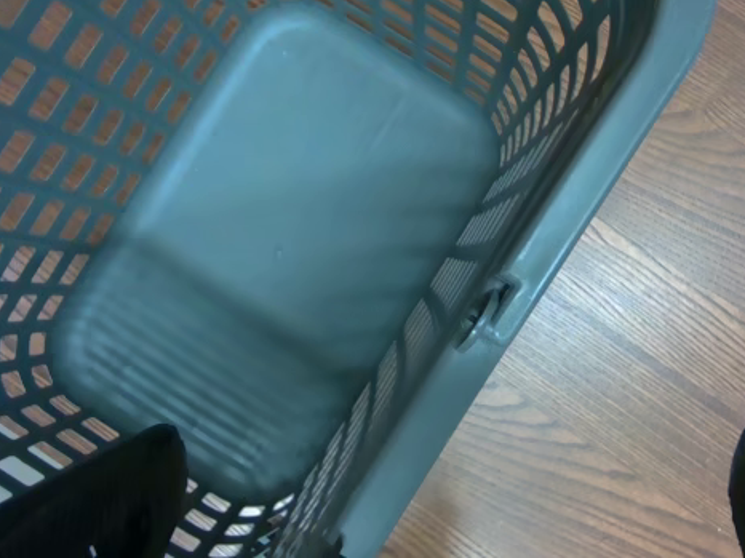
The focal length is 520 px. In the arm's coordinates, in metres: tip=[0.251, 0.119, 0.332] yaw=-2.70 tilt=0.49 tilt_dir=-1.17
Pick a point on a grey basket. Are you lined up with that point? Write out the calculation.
Grey basket: at (370, 135)
Spot straight below the gripper: (443, 385)
Offset right in the image ≈ -0.059 m
Offset up in the image ≈ 0.153 m
Image right, in the arm's axes = (cos(yaw), sin(yaw)) = (cos(-2.70), sin(-2.70)) = (-0.904, -0.427)
Image up, in the arm's axes = (-sin(yaw), cos(yaw)) = (0.427, -0.904)
Move = offset right × image right + offset up × image up = -0.059 × (-0.904, -0.427) + 0.153 × (0.427, -0.904) = (0.119, -0.113) m
Goal = tip + move = (0.251, 0.119) + (0.119, -0.113) = (0.370, 0.006) m
Distance to move = √(0.119² + (-0.113)²) = 0.164 m
Lined up (within 0.02 m)? 0.164 ≥ 0.02, so no
